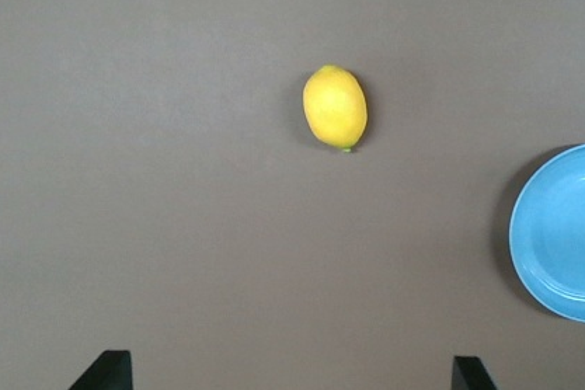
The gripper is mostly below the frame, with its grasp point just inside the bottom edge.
Operator: Would you say the lemon is left or right of the gripper?
Robot: Right
Operator: Operator here: in the gripper camera, should I jog up or down to aim at the lemon?
Robot: Up
